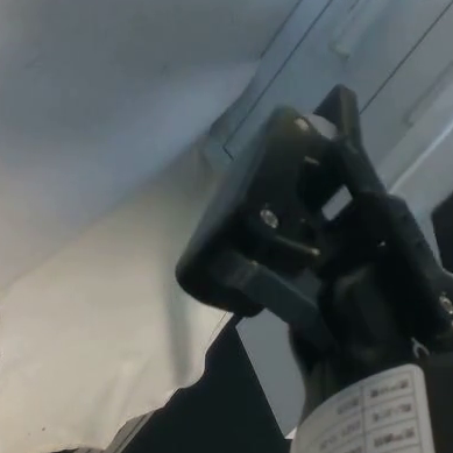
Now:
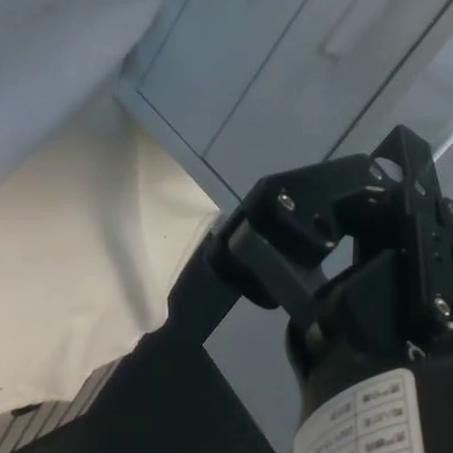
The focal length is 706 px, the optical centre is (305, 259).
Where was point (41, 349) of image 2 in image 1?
[87, 393]
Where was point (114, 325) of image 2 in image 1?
[155, 376]
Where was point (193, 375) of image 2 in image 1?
[220, 435]
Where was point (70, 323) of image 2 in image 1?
[117, 368]
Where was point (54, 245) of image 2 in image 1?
[120, 288]
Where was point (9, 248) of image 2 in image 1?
[83, 287]
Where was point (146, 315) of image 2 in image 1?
[185, 367]
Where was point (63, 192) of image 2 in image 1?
[139, 238]
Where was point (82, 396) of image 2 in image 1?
[112, 447]
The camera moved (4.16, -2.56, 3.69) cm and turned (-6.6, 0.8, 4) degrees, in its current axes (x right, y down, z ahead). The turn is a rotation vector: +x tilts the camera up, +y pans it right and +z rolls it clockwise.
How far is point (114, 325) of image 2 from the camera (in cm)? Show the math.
Same point in image 1: (155, 376)
Lens distortion: small
Without the rotation = (155, 376) rotated by (6.6, -0.8, -4) degrees = (152, 304)
Parallax in x = 152 - 114 = 38 px
Pixels from centre = 152 - 305 = -153 px
Depth = (focal length * move right - pixels from centre * move ahead) / parallax = (706 * 4.16 - (-153) * 3.69) / 38 = (2936.96 - (-564.57)) / 38 = 3501.53 / 38 = 92.1 cm
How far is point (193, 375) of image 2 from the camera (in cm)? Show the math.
Same point in image 1: (220, 435)
Lens distortion: small
Without the rotation = (220, 435) rotated by (6.6, -0.8, -4) degrees = (221, 357)
Parallax in x = 221 - 193 = 28 px
Pixels from centre = 221 - 305 = -84 px
Depth = (focal length * move right - pixels from centre * move ahead) / parallax = (706 * 4.16 - (-84) * 3.69) / 28 = (2936.96 - (-309.96)) / 28 = 3246.92 / 28 = 116.0 cm
